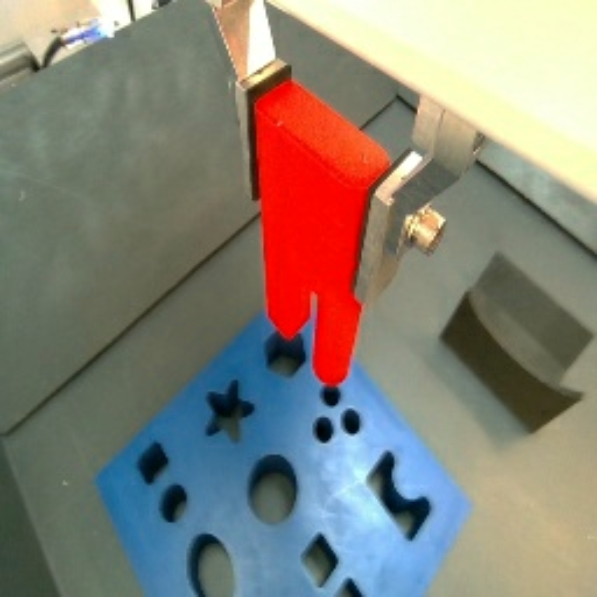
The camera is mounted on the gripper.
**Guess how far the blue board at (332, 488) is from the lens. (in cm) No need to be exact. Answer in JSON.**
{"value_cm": 31}

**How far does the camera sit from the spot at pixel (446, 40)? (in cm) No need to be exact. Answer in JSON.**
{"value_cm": 7}

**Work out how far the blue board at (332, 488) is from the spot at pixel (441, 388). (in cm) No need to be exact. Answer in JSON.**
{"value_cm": 17}

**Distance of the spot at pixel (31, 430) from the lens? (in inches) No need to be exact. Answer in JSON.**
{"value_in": 15}

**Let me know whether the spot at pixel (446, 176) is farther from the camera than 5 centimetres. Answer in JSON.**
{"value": true}

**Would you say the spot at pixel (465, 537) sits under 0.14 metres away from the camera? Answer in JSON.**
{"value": false}

